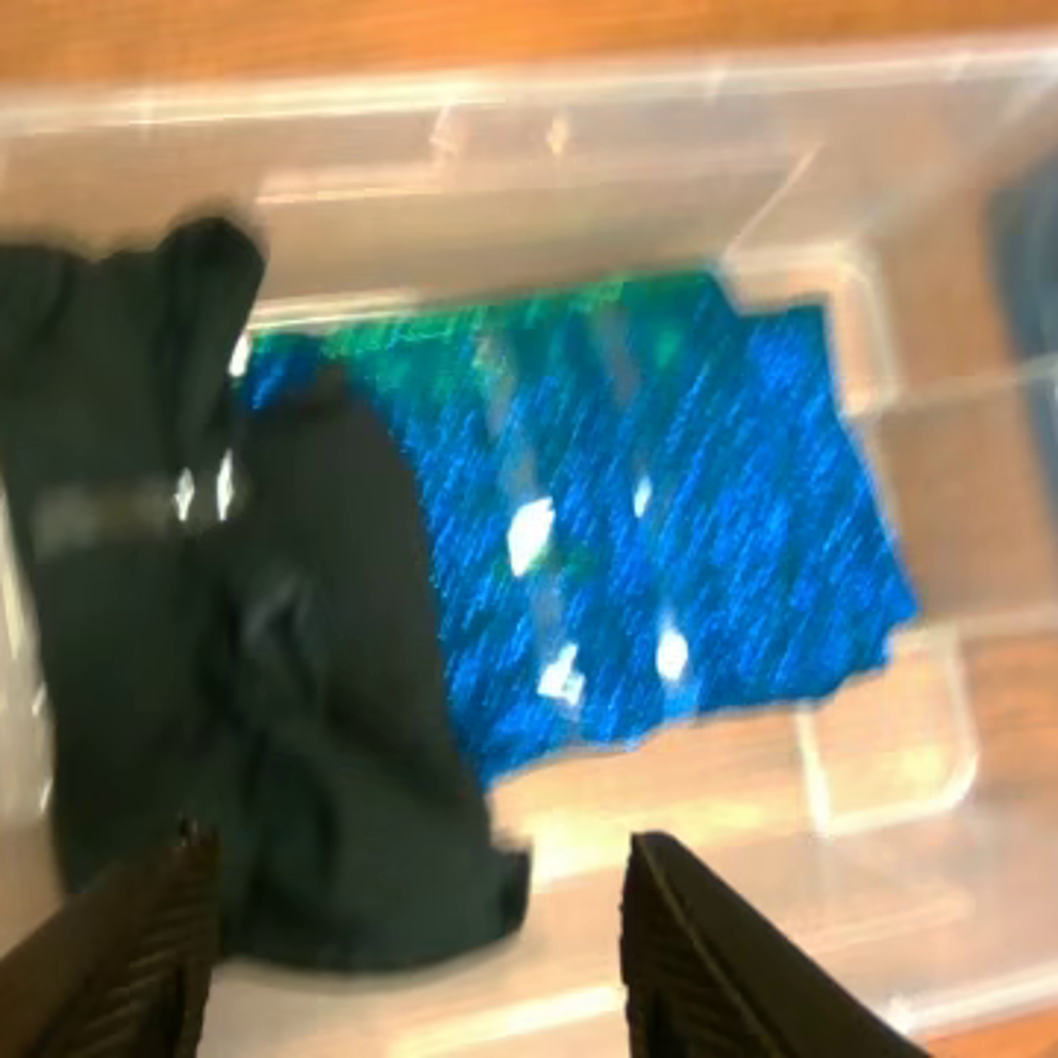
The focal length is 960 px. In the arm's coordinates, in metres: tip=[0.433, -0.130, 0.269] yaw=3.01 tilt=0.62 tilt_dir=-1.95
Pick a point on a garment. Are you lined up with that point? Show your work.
Garment: at (218, 539)
Where the gripper would land, going straight down: (304, 740)
Offset right in the image ≈ -0.025 m
Offset up in the image ≈ 0.055 m
Image right, in the arm's axes = (cos(yaw), sin(yaw)) = (cos(3.01), sin(3.01)) = (-0.991, 0.131)
Image up, in the arm's axes = (-sin(yaw), cos(yaw)) = (-0.131, -0.991)
Move = offset right × image right + offset up × image up = -0.025 × (-0.991, 0.131) + 0.055 × (-0.131, -0.991) = (0.018, -0.058) m
Target = tip + move = (0.433, -0.130) + (0.018, -0.058) = (0.451, -0.188) m
Distance to move = √(0.018² + (-0.058)²) = 0.061 m
Lined up (within 0.02 m)? 0.061 ≥ 0.02, so no
